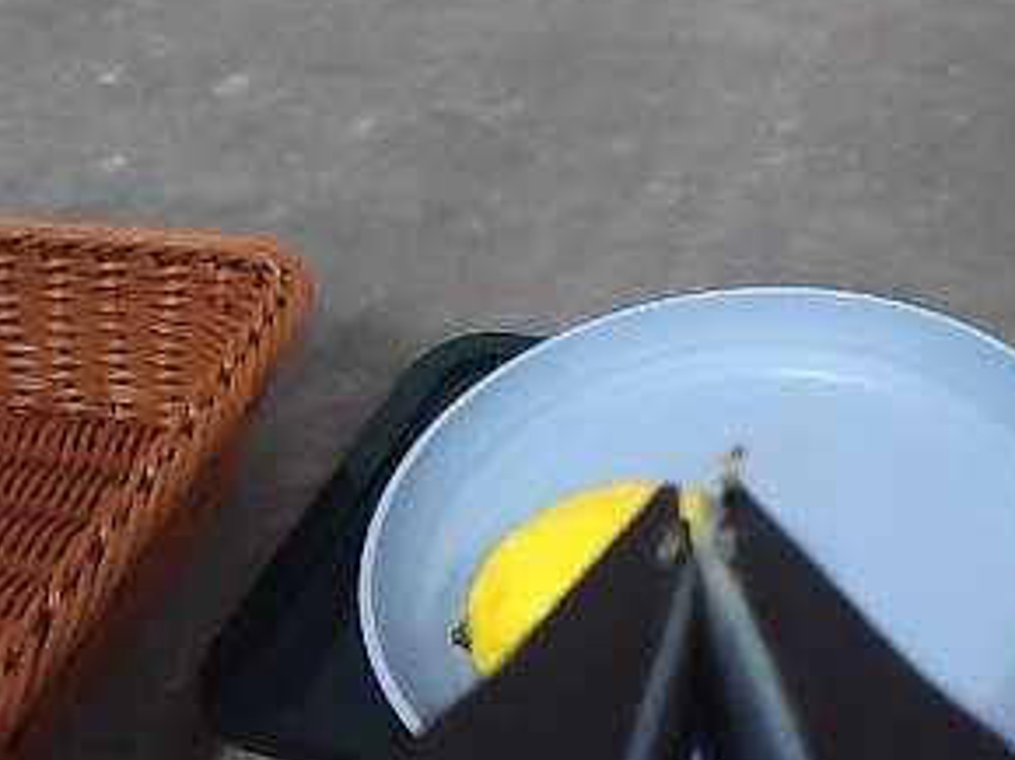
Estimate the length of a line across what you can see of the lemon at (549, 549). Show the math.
Actual size: about 5.0 cm
Opposite edges: (465, 642), (609, 484)
Apparent size = sqrt((609 - 465)^2 + (642 - 484)^2) = 214 px
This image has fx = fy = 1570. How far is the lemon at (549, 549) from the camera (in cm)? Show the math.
Depth = focal length * actual size / apparent size = 1570 * 5.0 / 214 = 36.7 cm
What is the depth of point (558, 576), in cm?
36.6
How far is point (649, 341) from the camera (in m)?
0.486
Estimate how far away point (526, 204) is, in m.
0.608
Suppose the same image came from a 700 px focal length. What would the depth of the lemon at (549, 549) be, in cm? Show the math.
Depth = focal length * actual size / apparent size = 700 * 5.0 / 214 = 16.4 cm
